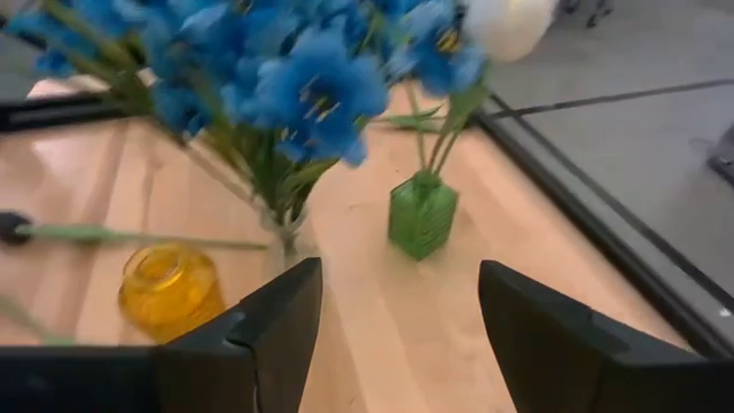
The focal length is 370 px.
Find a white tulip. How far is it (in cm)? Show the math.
Position in the image: (506, 23)
Opposite edges: (466, 30), (546, 30)
Apparent size = 546 − 466 = 80 px
Actual size ≈ 3.0 cm
Distance = focal length × actual size ÷ apparent size = 370 × 3.0 ÷ 80 = 13.9 cm
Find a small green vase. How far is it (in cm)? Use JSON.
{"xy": [424, 200], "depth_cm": 36.2}
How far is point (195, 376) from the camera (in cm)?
4.1
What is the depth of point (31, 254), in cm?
40.1
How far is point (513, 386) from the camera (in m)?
0.09
